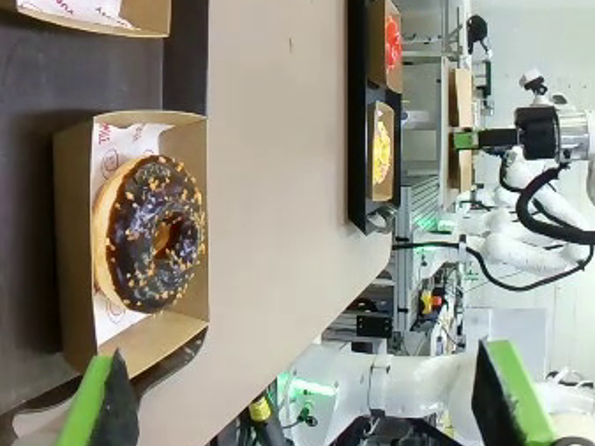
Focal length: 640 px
quick check: the spot at column 285, row 332 or the chocolate donut at column 152, row 233 closer to cam?
A) the spot at column 285, row 332
B) the chocolate donut at column 152, row 233
B
quick check: the spot at column 438, row 111 or the spot at column 456, row 251 closer to cam?
A) the spot at column 456, row 251
B) the spot at column 438, row 111
B
In this picture, how far from the camera is the spot at column 459, row 157?
A) 15 feet
B) 9 feet
C) 5 feet
B
What's the distance from my viewpoint to the spot at column 504, row 247?
A) 9 feet
B) 6 feet
C) 25 feet
D) 15 feet
A
Report the depth value at the spot at column 422, row 256.
A) 9 feet
B) 69 feet
C) 35 feet
D) 18 feet
A
What depth does the camera see the spot at column 498, row 237 at?
A) 9 feet
B) 16 feet
A
What is the distance between the spot at column 456, row 251 and the spot at column 459, row 157, measured point to point? Round it.
2 feet.
